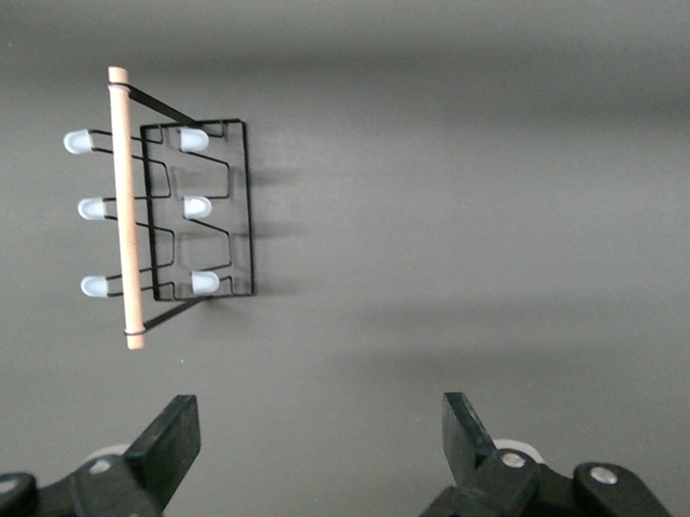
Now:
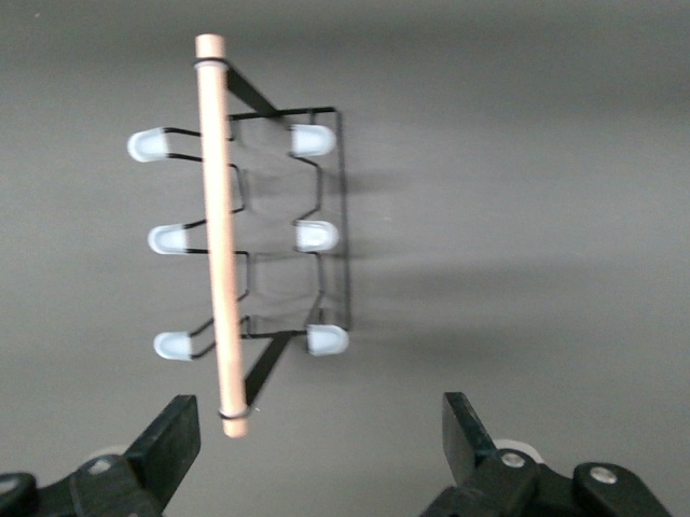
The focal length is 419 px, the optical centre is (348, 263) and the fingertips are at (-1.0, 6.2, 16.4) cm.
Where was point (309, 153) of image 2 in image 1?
[193, 150]
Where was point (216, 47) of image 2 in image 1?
[121, 76]
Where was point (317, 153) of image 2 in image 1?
[198, 150]
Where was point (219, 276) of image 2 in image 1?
[123, 231]
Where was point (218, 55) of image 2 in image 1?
[123, 81]
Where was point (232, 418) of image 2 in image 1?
[132, 334]
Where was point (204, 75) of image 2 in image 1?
[113, 94]
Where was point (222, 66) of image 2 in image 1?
[126, 88]
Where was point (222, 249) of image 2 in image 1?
[125, 212]
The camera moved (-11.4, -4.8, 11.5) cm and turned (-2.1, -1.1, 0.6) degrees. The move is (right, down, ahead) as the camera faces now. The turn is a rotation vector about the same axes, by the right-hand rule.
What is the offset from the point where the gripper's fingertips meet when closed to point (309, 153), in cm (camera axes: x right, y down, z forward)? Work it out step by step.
Match in image 1: (193, 150)
Lens distortion: small
Corrected for the turn = (193, 150) rotated by (2.1, 1.1, -0.6) degrees = (199, 136)
Disparity in x = 199 − 309 = -110 px
Pixels from centre = 199 − 348 = -149 px
Depth = (focal length × move right − pixels from centre × move ahead) ÷ disparity = (419 × (-11.4) − (-149) × 11.5) ÷ (-110) = (-4776.6 − (-1713.5)) ÷ (-110) = -3063.1 ÷ (-110) = 27.8 cm
Right of the camera = (x − centre x) × depth ÷ focal length = (309 − 348) × 27.8 ÷ 419 = -2.6 cm
Down from the camera = (y − centre y) × depth ÷ focal length = (153 − 263) × 27.8 ÷ 419 = -7.3 cm
Offset = (right, down, depth) − fingertips = (-2.6, -7.3, 27.8) − (-1.0, 6.2, 16.4) = (-1.6, -13.5, 11.4) cm
Would the fingertips close on that exact spot? no
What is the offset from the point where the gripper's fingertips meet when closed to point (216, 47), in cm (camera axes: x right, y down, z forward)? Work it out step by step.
Match in image 1: (121, 76)
Lens distortion: small
Corrected for the turn = (121, 76) rotated by (2.1, 1.1, -0.6) degrees = (126, 62)
Disparity in x = 126 − 216 = -90 px
Pixels from centre = 126 − 348 = -222 px
Depth = (focal length × move right − pixels from centre × move ahead) ÷ disparity = (419 × (-11.4) − (-222) × 11.5) ÷ (-90) = (-4776.6 − (-2553)) ÷ (-90) = -2223.6 ÷ (-90) = 24.7 cm
Right of the camera = (x − centre x) × depth ÷ focal length = (216 − 348) × 24.7 ÷ 419 = -7.8 cm
Down from the camera = (y − centre y) × depth ÷ focal length = (47 − 263) × 24.7 ÷ 419 = -12.7 cm
Offset = (right, down, depth) − fingertips = (-7.8, -12.7, 24.7) − (-1.0, 6.2, 16.4) = (-6.8, -18.9, 8.3) cm
Would the fingertips close on that exact spot? no
